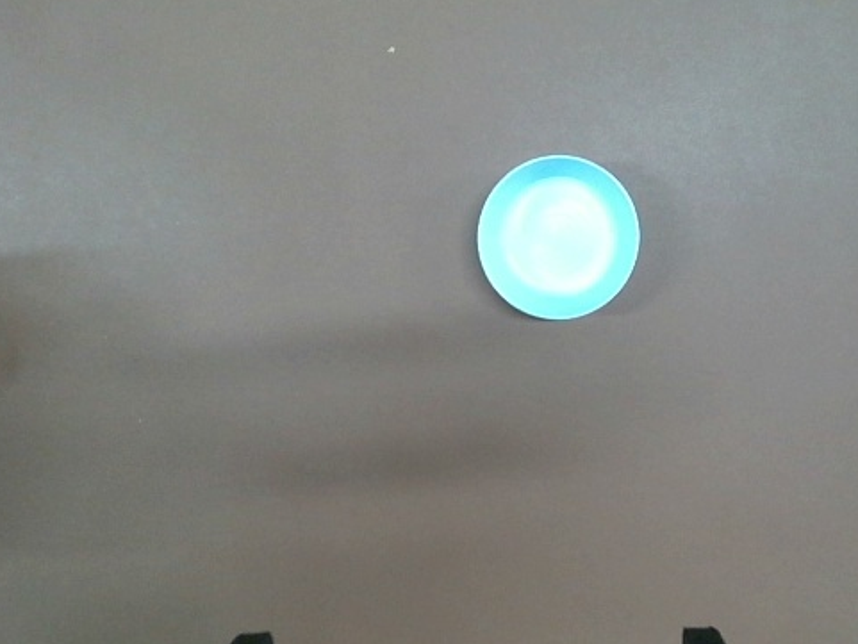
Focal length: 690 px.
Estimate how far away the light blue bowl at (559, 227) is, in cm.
51.5
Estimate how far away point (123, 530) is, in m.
0.634
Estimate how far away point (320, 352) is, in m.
0.584
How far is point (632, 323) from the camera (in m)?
0.567
